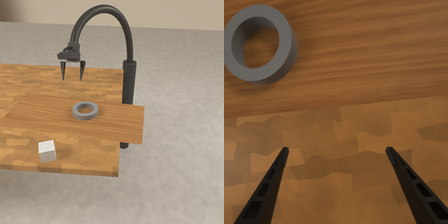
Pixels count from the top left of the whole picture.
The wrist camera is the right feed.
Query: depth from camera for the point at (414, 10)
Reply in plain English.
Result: Measured from the camera, the point at (414, 10) is 19.3 centimetres away.
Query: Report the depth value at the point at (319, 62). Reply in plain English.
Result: The point at (319, 62) is at a depth of 19.6 centimetres.
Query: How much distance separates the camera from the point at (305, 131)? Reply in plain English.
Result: The camera sees the point at (305, 131) at a depth of 19.3 centimetres.
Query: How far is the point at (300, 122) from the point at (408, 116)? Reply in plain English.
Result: A string stretched from the point at (300, 122) to the point at (408, 116) would measure 15.1 centimetres.
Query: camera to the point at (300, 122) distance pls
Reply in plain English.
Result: The point at (300, 122) has a depth from the camera of 19.4 centimetres.
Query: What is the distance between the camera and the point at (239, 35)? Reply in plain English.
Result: The point at (239, 35) sits 18.9 centimetres from the camera.
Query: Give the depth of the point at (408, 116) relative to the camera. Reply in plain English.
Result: In camera coordinates, the point at (408, 116) has a depth of 18.8 centimetres.
